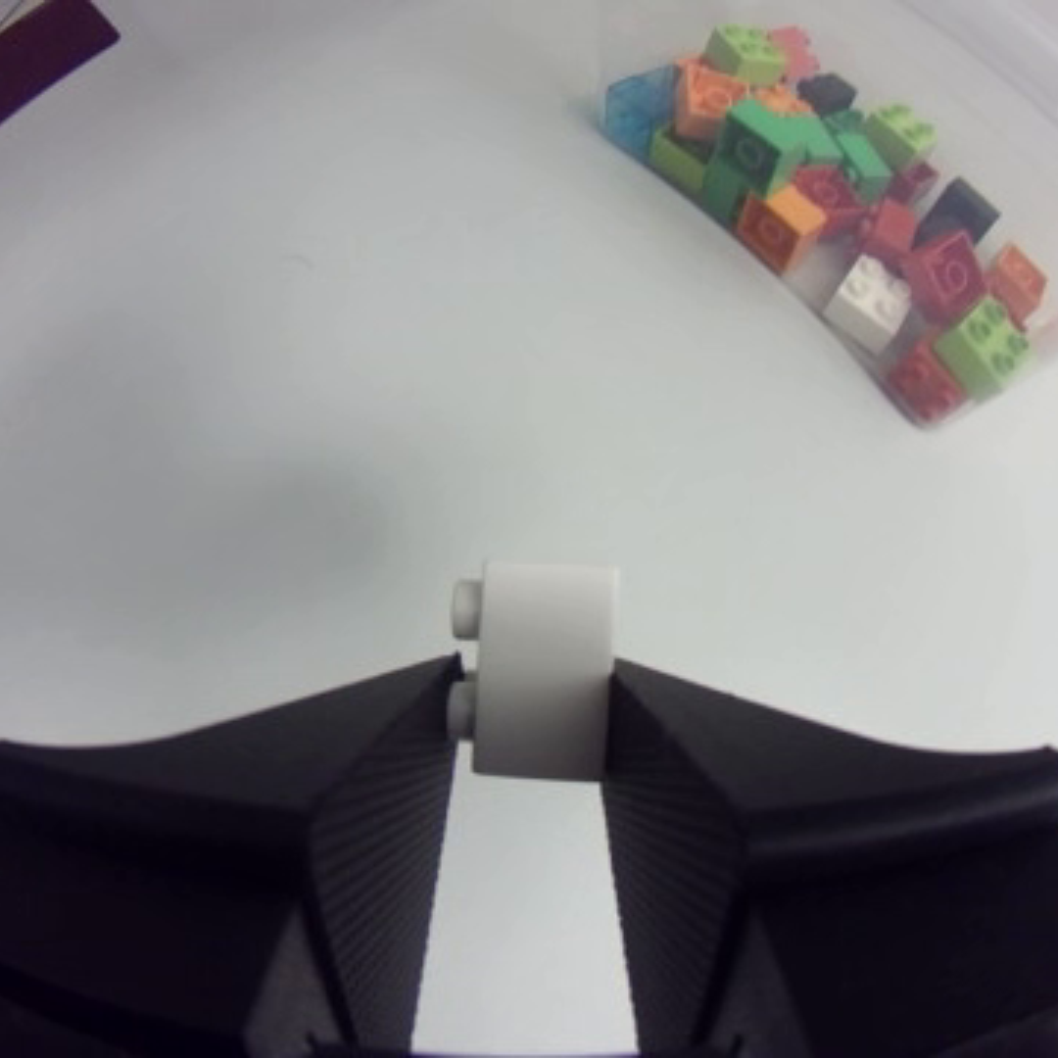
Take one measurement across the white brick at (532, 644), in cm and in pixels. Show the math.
Physical size ≈ 3.0 cm
Endpoints: (528, 778), (535, 566)
Size in the image = √((535 − 528)² + (778 − 566)²) = 212 px
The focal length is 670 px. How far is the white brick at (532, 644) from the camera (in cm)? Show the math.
Distance from the camera = focal length × physical size / size in the image = 670 × 3.0 / 212 = 9.5 cm
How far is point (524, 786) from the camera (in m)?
0.21
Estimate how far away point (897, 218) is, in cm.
19.6
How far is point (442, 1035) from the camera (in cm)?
17.5
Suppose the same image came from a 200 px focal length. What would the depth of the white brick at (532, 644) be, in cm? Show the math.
Distance from the camera = focal length × physical size / size in the image = 200 × 3.0 / 212 = 2.8 cm
